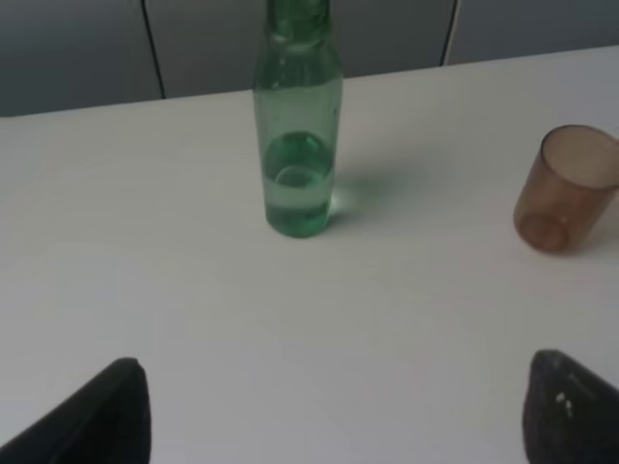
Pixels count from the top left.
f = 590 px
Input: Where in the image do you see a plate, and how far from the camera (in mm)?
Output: I don't see the plate anywhere in the frame.
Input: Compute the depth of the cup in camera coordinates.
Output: 454 mm
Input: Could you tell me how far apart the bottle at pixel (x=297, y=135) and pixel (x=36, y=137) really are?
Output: 306 mm
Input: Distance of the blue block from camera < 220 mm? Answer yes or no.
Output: The camera can't see the blue block from here.
